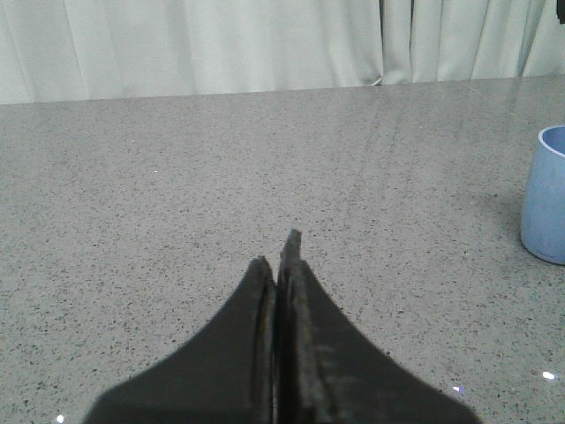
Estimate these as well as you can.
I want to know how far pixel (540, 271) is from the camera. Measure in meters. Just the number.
0.379
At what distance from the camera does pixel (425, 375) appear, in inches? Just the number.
11.5
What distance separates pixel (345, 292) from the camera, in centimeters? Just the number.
35.8
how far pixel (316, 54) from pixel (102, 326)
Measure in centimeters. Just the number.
59.3
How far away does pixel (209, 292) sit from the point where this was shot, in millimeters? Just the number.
359
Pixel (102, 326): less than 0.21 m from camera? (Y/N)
N
